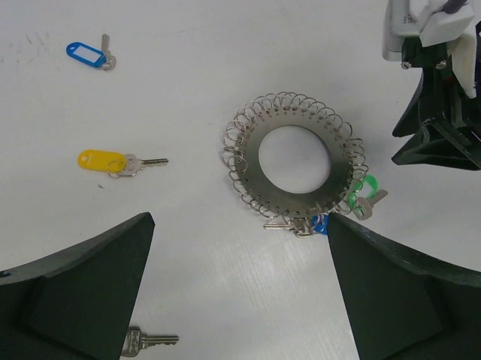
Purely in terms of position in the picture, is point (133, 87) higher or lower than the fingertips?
Higher.
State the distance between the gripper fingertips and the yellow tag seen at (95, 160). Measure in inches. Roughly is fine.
Around 9 inches.
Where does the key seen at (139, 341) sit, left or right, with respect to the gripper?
Left.
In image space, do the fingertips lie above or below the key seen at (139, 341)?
Above.
